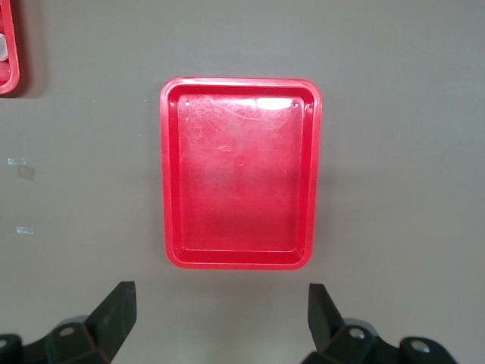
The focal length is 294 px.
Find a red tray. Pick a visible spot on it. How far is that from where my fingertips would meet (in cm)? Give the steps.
Where the fingertips would meet: at (225, 289), depth ~ 16.4 cm
Red tray: at (241, 173), depth ~ 52.6 cm
Ahead = object depth - fingertip depth = 52.6 - 16.4 = 36.2 cm
Right of the fingertips ~ 0.5 cm
Down from the fingertips ~ -7.7 cm
Total distance = sqrt(ahead**2 + right**2 + down**2) = sqrt(36.2**2 + 0.5**2 + (-7.7)**2) = 37.0 cm
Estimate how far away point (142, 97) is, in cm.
50.1
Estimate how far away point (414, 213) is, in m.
0.54
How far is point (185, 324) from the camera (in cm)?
58.9
